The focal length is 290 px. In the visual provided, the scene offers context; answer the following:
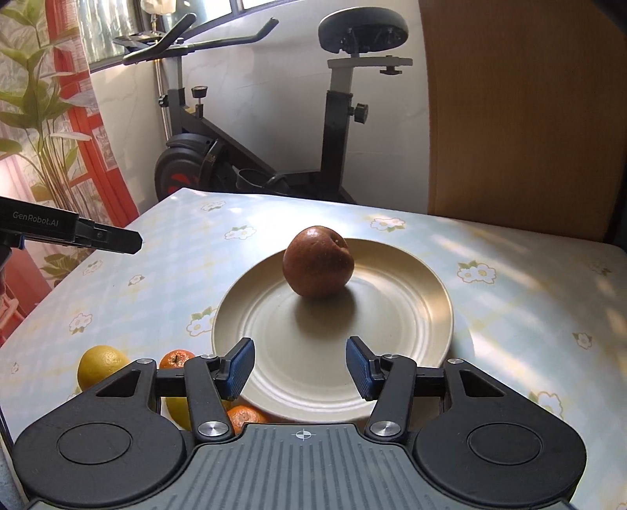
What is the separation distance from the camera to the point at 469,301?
0.785 feet

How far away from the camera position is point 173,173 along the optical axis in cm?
100.6

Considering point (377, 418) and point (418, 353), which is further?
point (418, 353)

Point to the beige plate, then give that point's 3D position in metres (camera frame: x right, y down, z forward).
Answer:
[412,314], at (0.094, 0.033, 0.235)

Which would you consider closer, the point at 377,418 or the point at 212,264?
the point at 377,418

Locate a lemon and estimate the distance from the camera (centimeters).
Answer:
(101,362), 19.0 centimeters

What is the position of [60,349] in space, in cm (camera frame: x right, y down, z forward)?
(-30.8, 9.5, 27.4)

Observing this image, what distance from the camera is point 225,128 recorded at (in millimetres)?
1124

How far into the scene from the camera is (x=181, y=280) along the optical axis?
0.34 m

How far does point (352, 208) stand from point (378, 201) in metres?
0.70

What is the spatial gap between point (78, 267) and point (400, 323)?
542mm

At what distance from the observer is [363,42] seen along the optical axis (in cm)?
48.5

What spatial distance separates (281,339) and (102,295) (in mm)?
287

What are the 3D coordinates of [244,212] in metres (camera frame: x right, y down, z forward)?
(-0.090, -0.102, 0.457)

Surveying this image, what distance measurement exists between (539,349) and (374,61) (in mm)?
652

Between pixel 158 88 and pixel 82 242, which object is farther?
pixel 158 88

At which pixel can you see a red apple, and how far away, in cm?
[318, 261], 23.9 cm

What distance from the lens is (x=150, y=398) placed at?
6.7 cm

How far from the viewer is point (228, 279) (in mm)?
327

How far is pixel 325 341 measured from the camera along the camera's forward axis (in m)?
0.23
